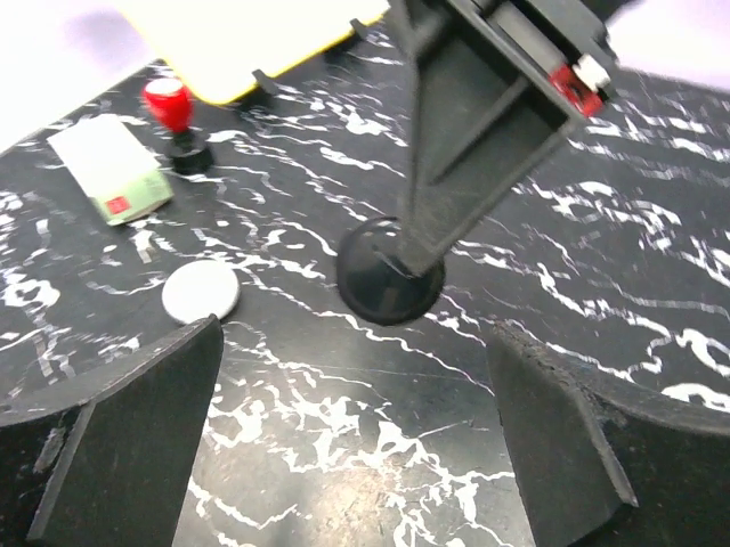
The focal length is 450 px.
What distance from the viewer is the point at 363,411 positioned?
268 millimetres

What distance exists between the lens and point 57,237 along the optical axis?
36.4cm

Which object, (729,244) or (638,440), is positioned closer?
(638,440)

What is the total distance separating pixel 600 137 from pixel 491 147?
1.063ft

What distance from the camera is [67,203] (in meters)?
0.388

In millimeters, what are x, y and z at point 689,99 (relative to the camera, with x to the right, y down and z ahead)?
(340, -181, 452)

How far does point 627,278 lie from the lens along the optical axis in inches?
12.60

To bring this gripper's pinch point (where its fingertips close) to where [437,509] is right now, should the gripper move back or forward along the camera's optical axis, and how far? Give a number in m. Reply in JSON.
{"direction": "forward", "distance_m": 0.085}

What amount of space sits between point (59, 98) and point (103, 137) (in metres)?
0.166

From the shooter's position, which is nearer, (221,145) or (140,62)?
(221,145)

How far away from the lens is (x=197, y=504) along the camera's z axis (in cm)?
23.9

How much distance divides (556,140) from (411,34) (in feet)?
0.207

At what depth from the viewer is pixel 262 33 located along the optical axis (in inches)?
18.36

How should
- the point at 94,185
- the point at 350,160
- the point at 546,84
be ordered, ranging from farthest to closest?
1. the point at 350,160
2. the point at 94,185
3. the point at 546,84

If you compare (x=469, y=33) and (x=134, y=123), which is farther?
(x=134, y=123)

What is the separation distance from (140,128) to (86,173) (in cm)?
12.3

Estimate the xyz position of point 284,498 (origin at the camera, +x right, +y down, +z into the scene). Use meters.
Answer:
(-0.039, 0.120, 0.240)

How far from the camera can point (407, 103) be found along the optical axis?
46.3 cm

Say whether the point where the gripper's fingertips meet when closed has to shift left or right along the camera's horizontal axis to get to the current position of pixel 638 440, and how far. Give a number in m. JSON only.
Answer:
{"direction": "right", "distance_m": 0.045}

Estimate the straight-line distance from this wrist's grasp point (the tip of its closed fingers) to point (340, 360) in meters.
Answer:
0.144

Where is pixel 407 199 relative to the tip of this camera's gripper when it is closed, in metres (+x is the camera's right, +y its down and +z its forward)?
(0.022, -0.049, 0.025)

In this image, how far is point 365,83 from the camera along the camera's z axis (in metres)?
0.489

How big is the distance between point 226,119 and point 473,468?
0.395 m

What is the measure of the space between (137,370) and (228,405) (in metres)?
0.187

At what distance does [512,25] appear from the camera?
0.489ft

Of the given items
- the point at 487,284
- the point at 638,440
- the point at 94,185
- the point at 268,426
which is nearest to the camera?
the point at 638,440

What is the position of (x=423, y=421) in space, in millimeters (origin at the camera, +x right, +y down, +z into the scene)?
(39, 85, 263)
